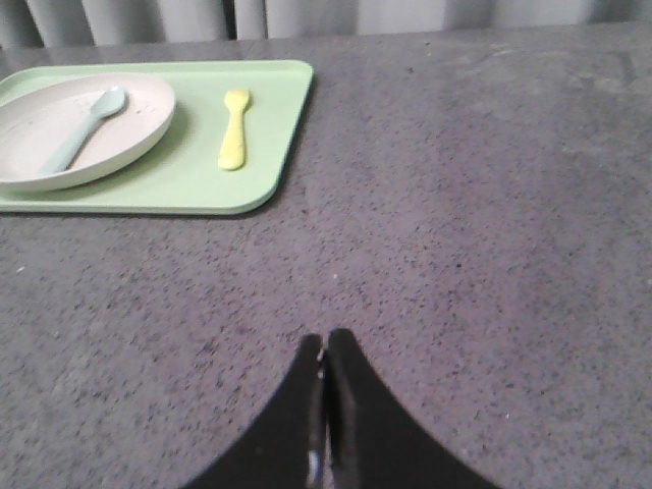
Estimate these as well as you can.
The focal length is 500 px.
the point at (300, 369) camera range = 9 cm
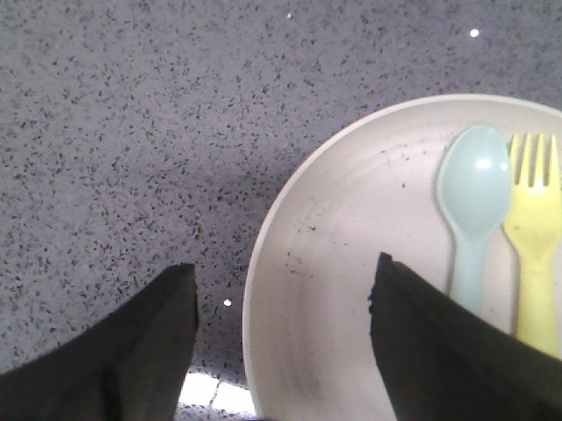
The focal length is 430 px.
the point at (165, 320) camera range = 9 cm
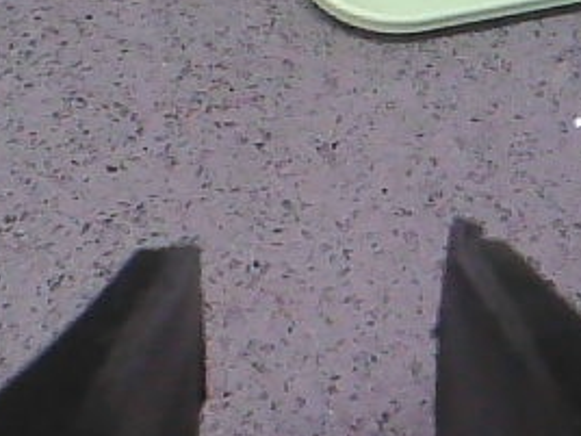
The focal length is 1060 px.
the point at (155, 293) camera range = 11 cm
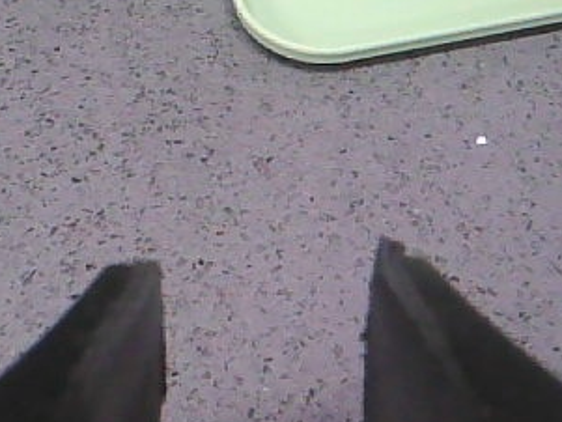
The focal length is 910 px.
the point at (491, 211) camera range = 32 cm
